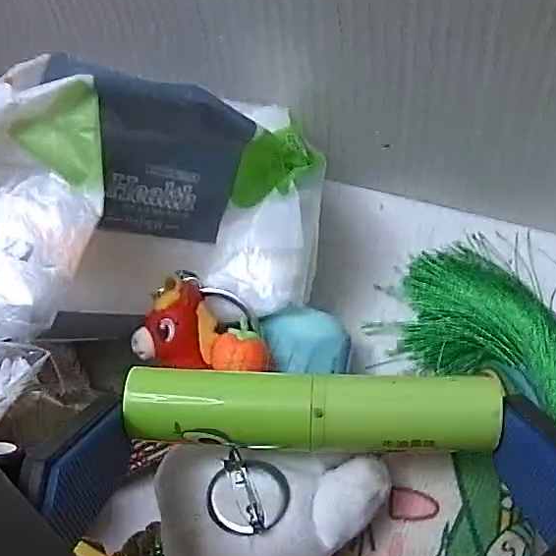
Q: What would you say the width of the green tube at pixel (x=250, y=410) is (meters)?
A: Approx. 0.015 m
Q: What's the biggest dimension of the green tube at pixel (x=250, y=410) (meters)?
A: Approx. 0.071 m
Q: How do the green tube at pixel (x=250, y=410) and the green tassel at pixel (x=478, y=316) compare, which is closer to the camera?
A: The green tube
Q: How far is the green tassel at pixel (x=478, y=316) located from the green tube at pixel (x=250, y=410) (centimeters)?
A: Approx. 10.1 cm
